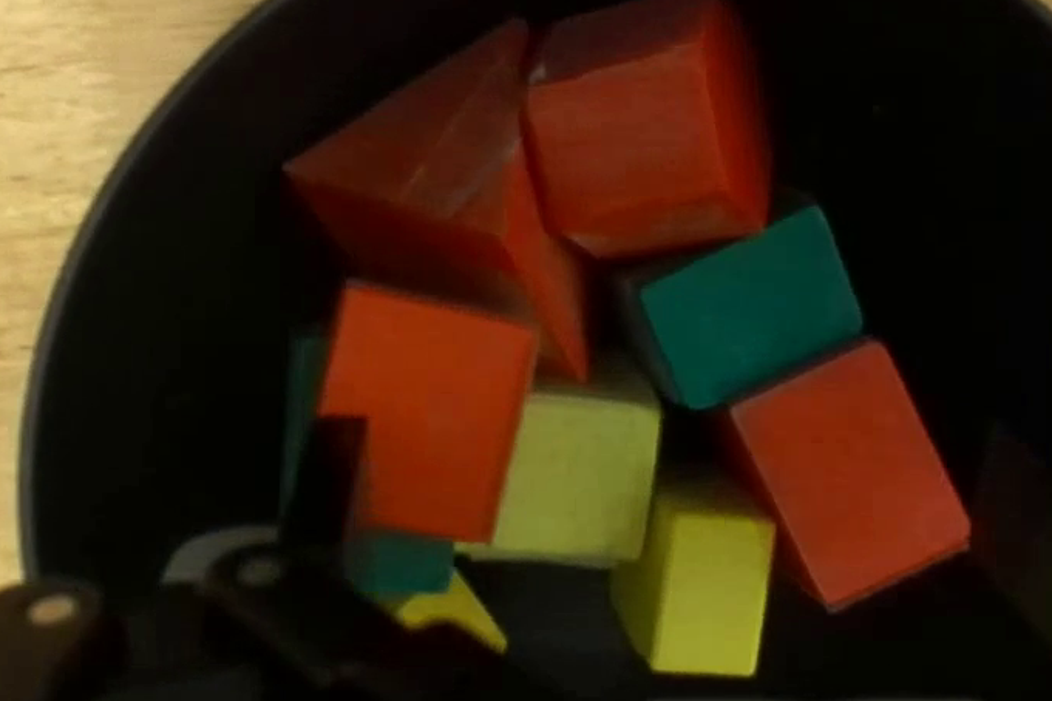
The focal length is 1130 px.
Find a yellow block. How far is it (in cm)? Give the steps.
Location: (712, 585)
Edges: (676, 673), (706, 464)
Span in the image = √((706 − 676)² + (673 − 464)²) = 211 px
Real span ≈ 3.5 cm
Distance = focal length × real span ÷ span in the image = 1130 × 3.5 ÷ 211 = 18.7 cm
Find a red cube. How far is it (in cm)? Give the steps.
Location: (850, 473)
Edges: (795, 374), (898, 579)
Span in the image = √((898 − 795)² + (579 − 374)²) = 229 px
Real span ≈ 3.8 cm
Distance = focal length × real span ÷ span in the image = 1130 × 3.8 ÷ 229 = 18.8 cm
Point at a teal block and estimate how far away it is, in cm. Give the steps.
Location: (756, 304)
Edges: (642, 356), (843, 269)
Span in the image = √((843 − 642)² + (356 − 269)²) = 219 px
Real span ≈ 3.4 cm
Distance = focal length × real span ÷ span in the image = 1130 × 3.4 ÷ 219 = 17.5 cm
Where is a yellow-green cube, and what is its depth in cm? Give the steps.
Location: (581, 473)
Edges: (557, 559), (576, 384)
Span in the image = √((576 − 557)² + (559 − 384)²) = 176 px
Real span ≈ 2.9 cm
Distance = focal length × real span ÷ span in the image = 1130 × 2.9 ÷ 176 = 18.6 cm
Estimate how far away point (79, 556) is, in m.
0.158
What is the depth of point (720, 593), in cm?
18.5
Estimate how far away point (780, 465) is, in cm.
17.8
